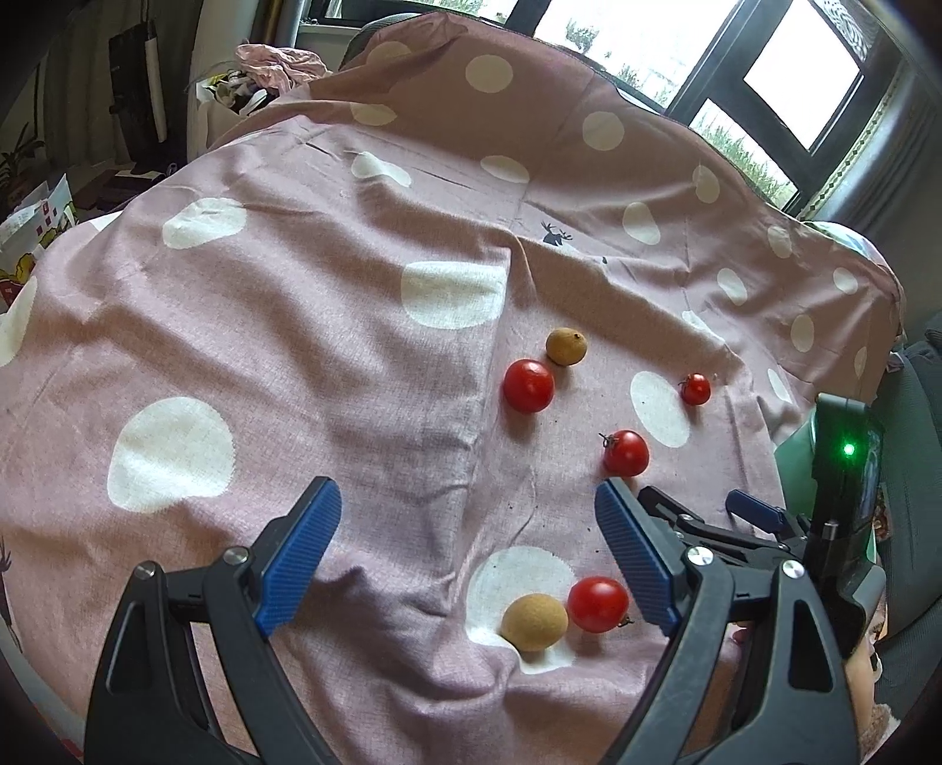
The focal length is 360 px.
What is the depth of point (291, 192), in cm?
22.9
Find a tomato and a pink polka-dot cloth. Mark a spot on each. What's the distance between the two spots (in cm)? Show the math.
Tomato: pixel (528, 381), depth ≈ 19.3 cm
Pink polka-dot cloth: pixel (325, 298), depth ≈ 19.3 cm
Difference across the image ≈ 12.5 cm
Depth difference = 19.3 - 19.3 = 0.0 cm
Straight-line distance = √(difference across the image² + depth difference²) = √(12.5² + 0.0²) = 12.5 cm
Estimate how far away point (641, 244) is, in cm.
40.8
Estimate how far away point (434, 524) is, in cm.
12.5
